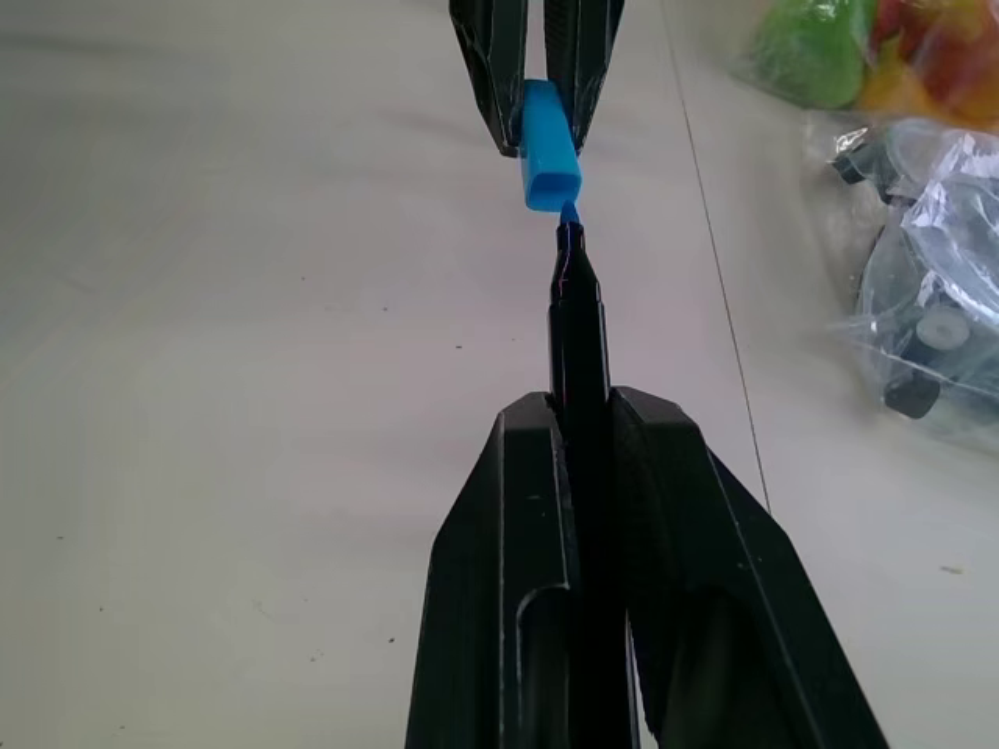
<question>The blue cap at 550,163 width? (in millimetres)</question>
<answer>It's about 10 mm across.</answer>
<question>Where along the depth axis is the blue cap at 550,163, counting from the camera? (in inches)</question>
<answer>Its depth is about 5 in.</answer>
